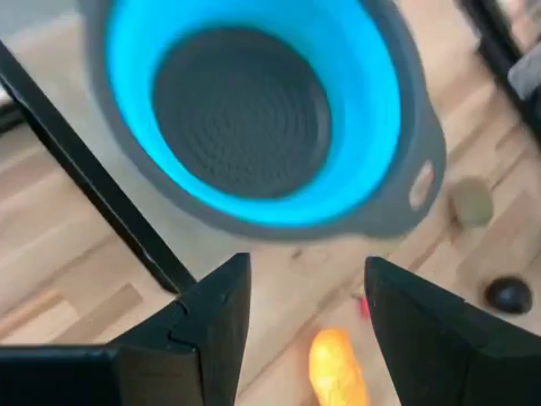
Which is closest to the camera between the spot at pixel (185, 224) and the spot at pixel (441, 380)? Use a full sentence.
Checking the spot at pixel (185, 224) against the spot at pixel (441, 380), the one with less depth is the spot at pixel (441, 380).
Which is more close to camera, the spot at pixel (523, 125) or the spot at pixel (254, 363)? Use a full sentence.
Measured from the camera, the closer of the spot at pixel (523, 125) and the spot at pixel (254, 363) is the spot at pixel (254, 363).
So how far away from us is the spot at pixel (410, 181) in this picture, in centimetres? Use a full sentence.
The camera is separated from the spot at pixel (410, 181) by 21.8 cm.
For the log: distance between the spot at pixel (328, 151) and the spot at pixel (523, 125), in centimetres? Use a full sentence.
Going straight from the spot at pixel (328, 151) to the spot at pixel (523, 125) covers 52.2 cm.
What is the true 3D distance from the spot at pixel (441, 380) to the spot at pixel (410, 181), in centimetres? Use a full sentence.
A string stretched from the spot at pixel (441, 380) to the spot at pixel (410, 181) would measure 16.7 cm.
What distance separates the spot at pixel (328, 151) from the camera, in centimetres? Use a full sentence.
From the viewpoint of this photo, the spot at pixel (328, 151) is 27.9 cm away.
If I'm looking through this camera, how far away is the spot at pixel (50, 268), in centimetres? Use a full sentence.
In camera coordinates, the spot at pixel (50, 268) has a depth of 34.3 cm.
What's the straight distance from the spot at pixel (185, 224) over to the spot at pixel (50, 268), in centimetres? Use a full sentence.
The spot at pixel (185, 224) and the spot at pixel (50, 268) are 18.4 cm apart.
